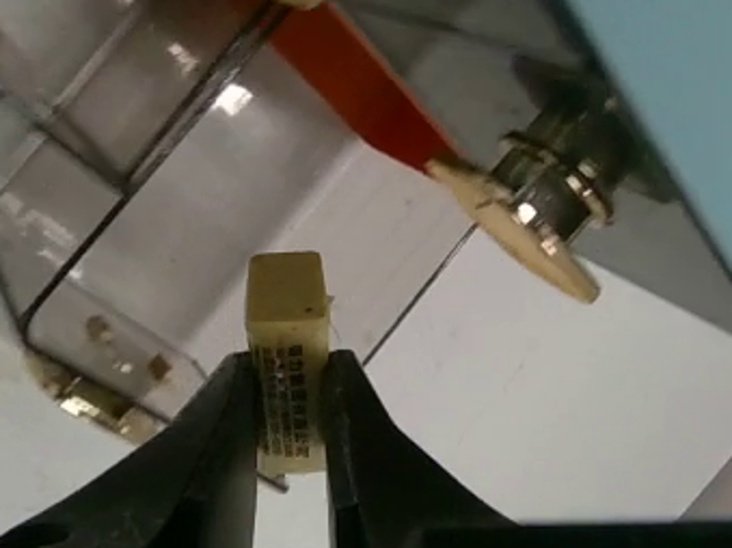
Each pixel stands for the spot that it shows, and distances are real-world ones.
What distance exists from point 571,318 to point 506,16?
0.260 metres

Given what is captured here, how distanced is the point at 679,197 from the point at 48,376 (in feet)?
0.453

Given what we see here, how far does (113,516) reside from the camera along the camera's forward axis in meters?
0.078

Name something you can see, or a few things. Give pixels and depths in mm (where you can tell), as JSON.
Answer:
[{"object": "pulled-out clear drawer", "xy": [191, 234]}, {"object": "small cream block", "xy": [290, 300], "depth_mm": 141}, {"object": "brass knobs", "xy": [514, 225], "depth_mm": 148}]

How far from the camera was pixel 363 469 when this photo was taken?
0.302 feet

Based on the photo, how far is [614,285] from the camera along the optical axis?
0.363m

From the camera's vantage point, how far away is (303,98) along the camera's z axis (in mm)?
250

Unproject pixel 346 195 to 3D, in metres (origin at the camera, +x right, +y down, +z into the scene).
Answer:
(-0.006, -0.025, 0.272)

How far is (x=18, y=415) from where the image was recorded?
0.789 feet

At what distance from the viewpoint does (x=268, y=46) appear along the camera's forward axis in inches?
9.35

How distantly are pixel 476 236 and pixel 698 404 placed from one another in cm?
19.7

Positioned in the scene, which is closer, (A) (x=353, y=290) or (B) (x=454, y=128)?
(B) (x=454, y=128)

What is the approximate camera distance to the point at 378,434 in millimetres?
103

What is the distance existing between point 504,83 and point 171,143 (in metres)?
0.068

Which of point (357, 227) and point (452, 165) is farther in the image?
point (357, 227)

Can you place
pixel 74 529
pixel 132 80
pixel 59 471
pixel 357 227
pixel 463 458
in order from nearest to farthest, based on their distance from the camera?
1. pixel 74 529
2. pixel 132 80
3. pixel 59 471
4. pixel 357 227
5. pixel 463 458

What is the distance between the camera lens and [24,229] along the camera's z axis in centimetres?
22.1

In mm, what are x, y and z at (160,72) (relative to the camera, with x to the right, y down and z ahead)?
(-55, -54, 223)
